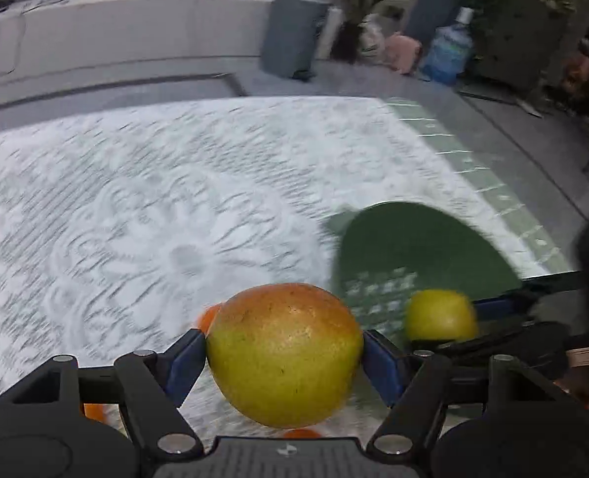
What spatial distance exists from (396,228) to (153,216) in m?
0.23

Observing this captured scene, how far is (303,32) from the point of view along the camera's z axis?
141.8 cm

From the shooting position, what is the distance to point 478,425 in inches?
2.36

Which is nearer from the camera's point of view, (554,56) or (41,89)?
(41,89)

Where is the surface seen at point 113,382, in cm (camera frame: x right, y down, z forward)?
(-4.9, 3.9, 8.6)

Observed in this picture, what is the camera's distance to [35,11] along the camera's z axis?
959mm

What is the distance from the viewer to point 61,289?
0.844ft

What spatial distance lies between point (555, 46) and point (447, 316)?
375.0cm

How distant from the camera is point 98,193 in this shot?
33.5 centimetres

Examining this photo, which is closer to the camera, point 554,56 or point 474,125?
point 474,125

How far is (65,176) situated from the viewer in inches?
13.26

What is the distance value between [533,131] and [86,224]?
2.96 meters

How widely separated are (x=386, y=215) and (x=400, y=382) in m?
0.22

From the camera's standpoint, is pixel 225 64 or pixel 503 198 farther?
pixel 225 64

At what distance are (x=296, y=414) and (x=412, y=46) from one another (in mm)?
2321

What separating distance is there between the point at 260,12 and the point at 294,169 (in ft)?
4.69

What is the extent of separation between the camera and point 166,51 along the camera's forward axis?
1419mm

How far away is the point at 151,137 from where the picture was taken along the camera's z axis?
1.349ft

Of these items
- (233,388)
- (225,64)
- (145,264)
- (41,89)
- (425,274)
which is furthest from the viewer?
(225,64)

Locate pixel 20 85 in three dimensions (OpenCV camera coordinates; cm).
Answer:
(-111.6, -64.3, 110.6)

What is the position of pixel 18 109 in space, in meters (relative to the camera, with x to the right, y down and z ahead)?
(-1.011, -0.487, 1.014)

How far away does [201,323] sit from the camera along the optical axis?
0.24 m

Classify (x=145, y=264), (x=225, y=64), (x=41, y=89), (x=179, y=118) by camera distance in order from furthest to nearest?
(x=225, y=64) > (x=41, y=89) > (x=179, y=118) > (x=145, y=264)
